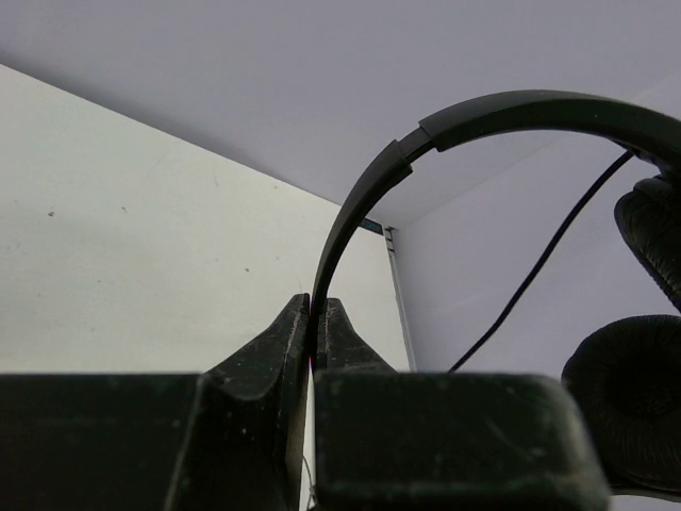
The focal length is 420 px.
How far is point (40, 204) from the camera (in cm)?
51.8
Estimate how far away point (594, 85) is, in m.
0.704
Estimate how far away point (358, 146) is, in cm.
78.7
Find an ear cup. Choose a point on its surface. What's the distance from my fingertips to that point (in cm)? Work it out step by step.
Where the fingertips would meet: at (317, 306), depth ≈ 14.9 cm
Ear cup: at (623, 373), depth ≈ 15.8 cm
Forward = object depth − fingertip depth = 15.8 − 14.9 = 0.9 cm
Right of the fingertips ≈ 11.6 cm
Down from the fingertips ≈ 2.7 cm
Straight-line distance = √(forward² + right² + down²) = √(0.9² + 11.6² + 2.7²) = 11.9 cm
